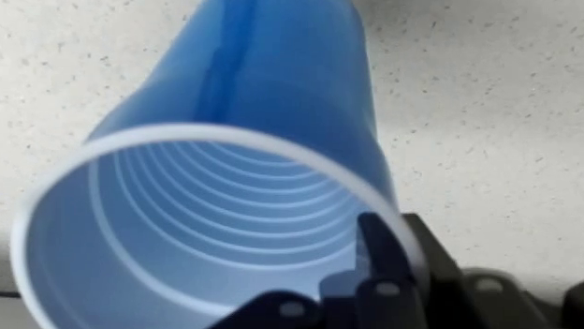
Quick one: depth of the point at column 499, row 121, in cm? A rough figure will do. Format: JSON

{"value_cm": 38}

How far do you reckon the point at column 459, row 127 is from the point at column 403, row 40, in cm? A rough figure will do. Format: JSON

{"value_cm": 8}

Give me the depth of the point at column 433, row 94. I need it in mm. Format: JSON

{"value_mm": 361}

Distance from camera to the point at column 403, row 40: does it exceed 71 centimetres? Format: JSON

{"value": false}

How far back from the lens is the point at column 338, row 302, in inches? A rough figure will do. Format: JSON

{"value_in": 5}

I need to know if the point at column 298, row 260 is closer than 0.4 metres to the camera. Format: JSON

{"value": true}

